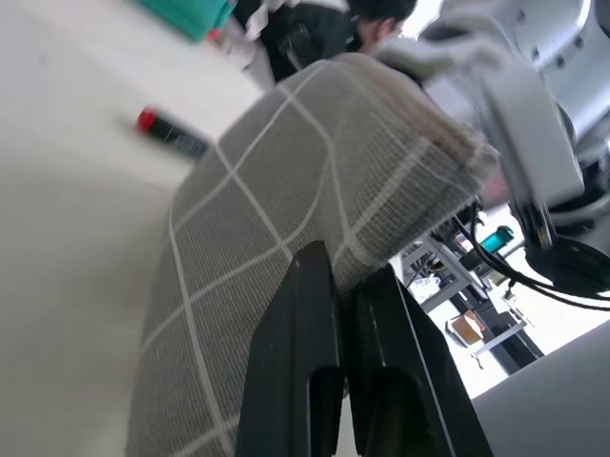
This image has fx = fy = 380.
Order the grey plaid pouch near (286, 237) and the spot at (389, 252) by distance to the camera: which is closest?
the spot at (389, 252)
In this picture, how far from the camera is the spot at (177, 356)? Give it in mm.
109 millimetres
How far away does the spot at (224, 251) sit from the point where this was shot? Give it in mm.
129 millimetres
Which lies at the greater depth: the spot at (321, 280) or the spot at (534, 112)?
the spot at (534, 112)
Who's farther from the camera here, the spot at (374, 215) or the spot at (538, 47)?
the spot at (538, 47)
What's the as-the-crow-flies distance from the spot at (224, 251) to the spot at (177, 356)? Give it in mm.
37 millimetres
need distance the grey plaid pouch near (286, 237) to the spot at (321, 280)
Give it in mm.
47 millimetres
